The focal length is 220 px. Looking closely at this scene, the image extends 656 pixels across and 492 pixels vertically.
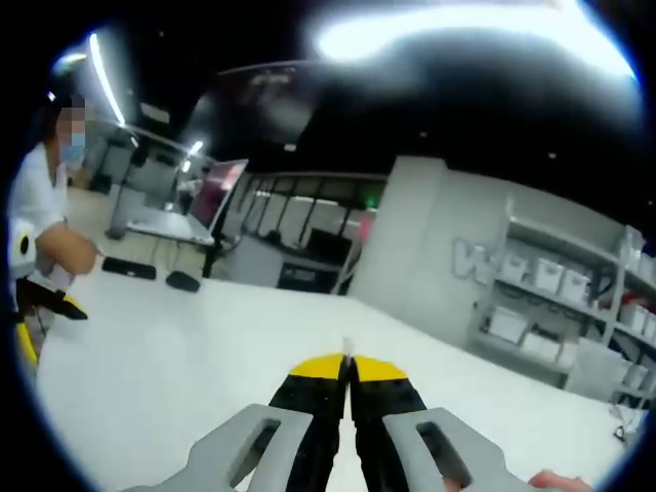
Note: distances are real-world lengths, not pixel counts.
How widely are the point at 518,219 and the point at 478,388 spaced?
1.882 meters

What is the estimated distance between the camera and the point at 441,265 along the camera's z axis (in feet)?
8.442

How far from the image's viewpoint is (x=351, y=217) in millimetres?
3748

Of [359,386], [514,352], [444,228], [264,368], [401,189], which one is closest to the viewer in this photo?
[359,386]

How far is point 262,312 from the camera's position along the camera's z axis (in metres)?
0.551

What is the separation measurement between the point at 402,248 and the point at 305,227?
83.75 inches

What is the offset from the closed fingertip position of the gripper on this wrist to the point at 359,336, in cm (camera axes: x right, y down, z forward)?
(4.5, 19.9, 50.9)

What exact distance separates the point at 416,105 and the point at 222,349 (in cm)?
280.9

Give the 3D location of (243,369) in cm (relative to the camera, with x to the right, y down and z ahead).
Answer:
(-15.7, 18.6, 29.0)

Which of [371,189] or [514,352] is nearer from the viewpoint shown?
[514,352]

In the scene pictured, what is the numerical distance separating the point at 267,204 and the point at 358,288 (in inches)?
128.24

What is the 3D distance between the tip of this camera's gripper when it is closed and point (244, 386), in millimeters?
240

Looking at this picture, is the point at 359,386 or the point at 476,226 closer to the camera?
the point at 359,386

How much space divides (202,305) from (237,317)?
89 mm

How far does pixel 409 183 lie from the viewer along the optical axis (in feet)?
9.683

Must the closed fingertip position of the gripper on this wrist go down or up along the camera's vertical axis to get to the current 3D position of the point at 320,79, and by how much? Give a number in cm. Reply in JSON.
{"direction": "up", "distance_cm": 56.2}

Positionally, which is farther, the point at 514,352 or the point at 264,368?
the point at 514,352

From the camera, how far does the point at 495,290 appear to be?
205.3 centimetres

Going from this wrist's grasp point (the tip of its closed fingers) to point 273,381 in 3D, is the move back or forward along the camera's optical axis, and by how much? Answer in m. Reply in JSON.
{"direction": "forward", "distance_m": 0.166}

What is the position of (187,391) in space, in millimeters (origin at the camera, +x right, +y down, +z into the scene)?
(-196, 175, 183)

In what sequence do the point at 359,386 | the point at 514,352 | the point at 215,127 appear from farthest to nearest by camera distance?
the point at 514,352 > the point at 215,127 > the point at 359,386

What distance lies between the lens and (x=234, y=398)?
219 millimetres

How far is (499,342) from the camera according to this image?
1.566 m

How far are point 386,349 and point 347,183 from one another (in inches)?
145.76

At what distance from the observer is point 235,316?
1.498 feet

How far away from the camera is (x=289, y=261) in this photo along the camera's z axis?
2.324 m

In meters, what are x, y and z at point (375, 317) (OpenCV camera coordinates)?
(0.157, 0.286, 0.949)
